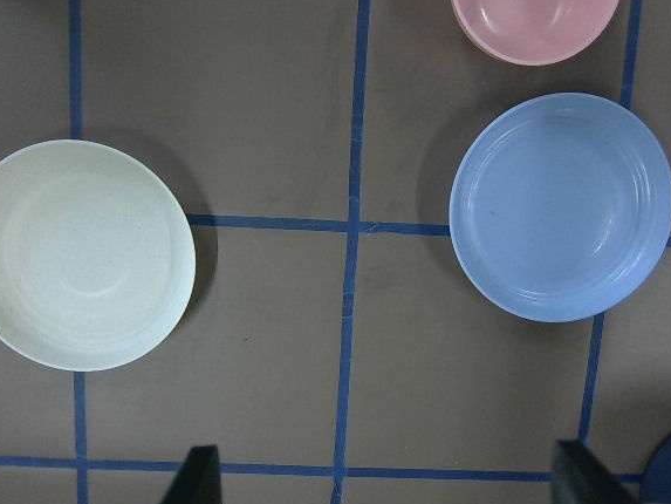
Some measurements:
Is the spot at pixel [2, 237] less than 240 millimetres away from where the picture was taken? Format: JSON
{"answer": false}
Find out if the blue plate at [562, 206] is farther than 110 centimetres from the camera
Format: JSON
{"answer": false}
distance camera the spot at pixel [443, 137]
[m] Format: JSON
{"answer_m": 0.487}
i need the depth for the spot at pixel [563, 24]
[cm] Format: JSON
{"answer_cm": 45.2}
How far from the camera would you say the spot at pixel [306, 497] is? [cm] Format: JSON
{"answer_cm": 53.1}
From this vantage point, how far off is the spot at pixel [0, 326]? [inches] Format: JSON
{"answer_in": 18.8}
